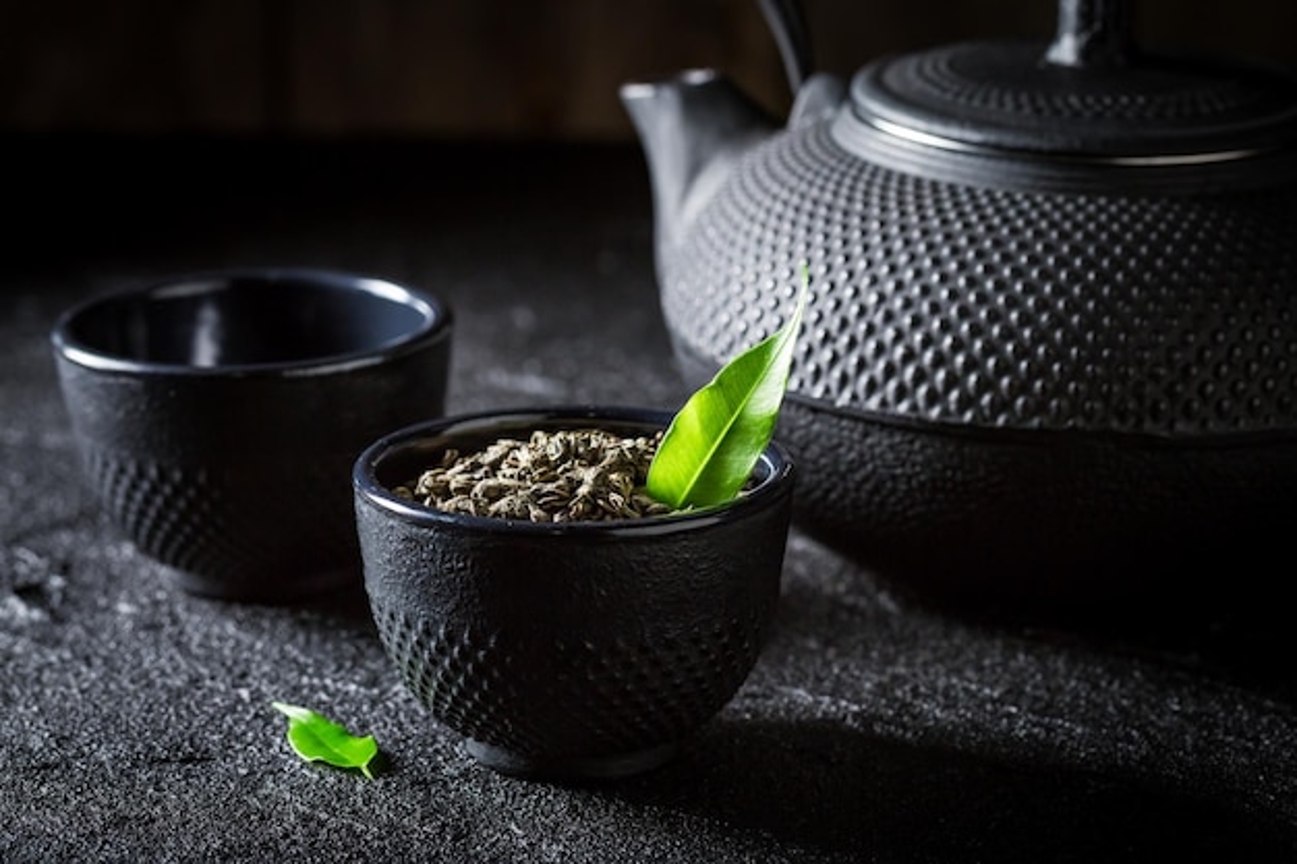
Longest side of the fresh green tea leaf at (726, 423) — how long? Say it as you would aloud.
Forty-seven millimetres
How far away does the teapot spout at (690, 141) sit from the point where this was shot? Say it as you would aloud.
Six hundred eighty-five millimetres
I'm about to grab the fresh green tea leaf at (726, 423). How wide is it? Say it as you would aloud.
Sixteen millimetres
i need the depth for the black tea bowl at (566, 606)
Say it as you would aloud.
Five hundred twenty-three millimetres
open gripper how much for the teapot spout at (690, 141)? Say it as you would aloud.
Twenty-five millimetres
